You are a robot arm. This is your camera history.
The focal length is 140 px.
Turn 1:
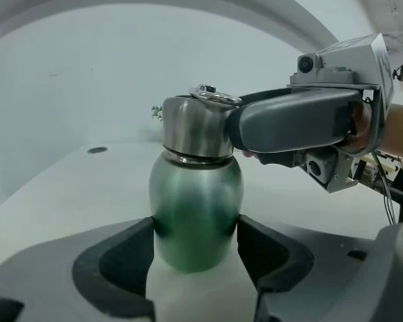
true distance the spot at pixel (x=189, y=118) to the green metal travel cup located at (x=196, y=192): 4 cm.
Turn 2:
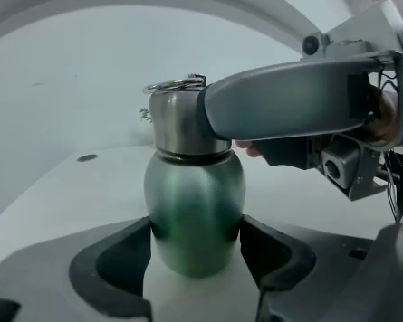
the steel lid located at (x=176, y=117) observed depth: 6 cm.
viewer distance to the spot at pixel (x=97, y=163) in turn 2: 33 cm.
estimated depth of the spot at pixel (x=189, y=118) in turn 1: 7 cm.
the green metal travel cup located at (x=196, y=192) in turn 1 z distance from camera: 7 cm.
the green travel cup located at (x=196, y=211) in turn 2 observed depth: 7 cm.
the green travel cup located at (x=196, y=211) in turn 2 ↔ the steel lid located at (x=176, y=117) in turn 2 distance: 5 cm.
